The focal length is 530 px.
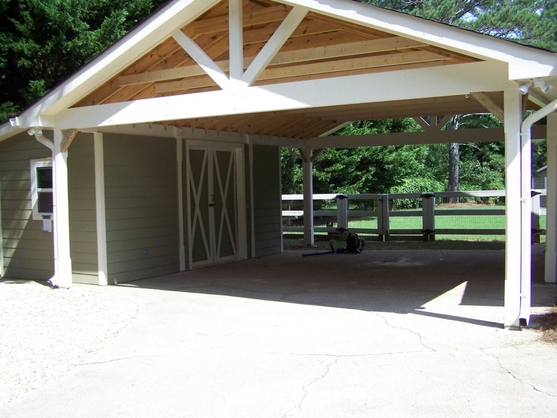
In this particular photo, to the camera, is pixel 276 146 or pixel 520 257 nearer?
pixel 520 257

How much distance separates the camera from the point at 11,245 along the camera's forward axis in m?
9.69

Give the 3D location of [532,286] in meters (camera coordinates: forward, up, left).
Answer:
(7.65, -1.12, -3.68)

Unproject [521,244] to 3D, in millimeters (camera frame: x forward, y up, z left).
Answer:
(5230, -347, -2404)

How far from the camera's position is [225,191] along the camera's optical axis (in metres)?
11.0

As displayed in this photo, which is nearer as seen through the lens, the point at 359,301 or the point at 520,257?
the point at 520,257

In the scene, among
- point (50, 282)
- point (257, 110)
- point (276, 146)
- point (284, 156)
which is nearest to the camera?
point (257, 110)

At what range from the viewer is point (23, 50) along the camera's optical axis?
13.2 metres

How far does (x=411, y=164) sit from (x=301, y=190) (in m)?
5.28

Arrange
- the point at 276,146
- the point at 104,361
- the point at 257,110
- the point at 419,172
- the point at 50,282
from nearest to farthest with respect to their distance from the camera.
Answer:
the point at 104,361 → the point at 257,110 → the point at 50,282 → the point at 276,146 → the point at 419,172

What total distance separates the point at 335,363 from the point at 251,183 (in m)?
7.38

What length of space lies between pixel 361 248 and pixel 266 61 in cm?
722

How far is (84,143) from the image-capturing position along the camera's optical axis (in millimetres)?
8531

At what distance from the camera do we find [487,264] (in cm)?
991

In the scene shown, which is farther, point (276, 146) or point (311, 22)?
point (276, 146)

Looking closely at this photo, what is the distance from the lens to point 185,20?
21.2 feet

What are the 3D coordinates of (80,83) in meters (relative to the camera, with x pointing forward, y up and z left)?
(7.21, 1.72, 2.70)

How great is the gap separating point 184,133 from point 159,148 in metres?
0.63

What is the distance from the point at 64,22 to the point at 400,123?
15.5 meters

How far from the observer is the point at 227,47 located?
7.38m

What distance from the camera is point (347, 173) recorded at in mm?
23281

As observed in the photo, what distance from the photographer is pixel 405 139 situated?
1191 centimetres

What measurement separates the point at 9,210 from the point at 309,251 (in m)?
6.59
